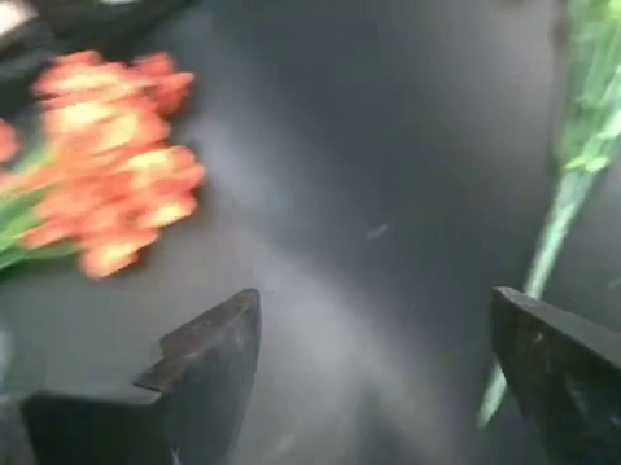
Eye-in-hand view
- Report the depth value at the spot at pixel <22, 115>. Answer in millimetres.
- About 328 millimetres.
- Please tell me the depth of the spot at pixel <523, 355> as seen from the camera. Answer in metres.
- About 0.086 metres.
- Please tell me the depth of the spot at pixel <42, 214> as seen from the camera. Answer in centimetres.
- About 23.9 centimetres.
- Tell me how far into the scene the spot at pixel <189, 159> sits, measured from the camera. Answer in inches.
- About 9.9 inches.
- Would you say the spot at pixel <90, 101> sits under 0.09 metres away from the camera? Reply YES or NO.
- NO.
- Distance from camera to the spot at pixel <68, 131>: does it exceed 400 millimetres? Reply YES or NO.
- NO.
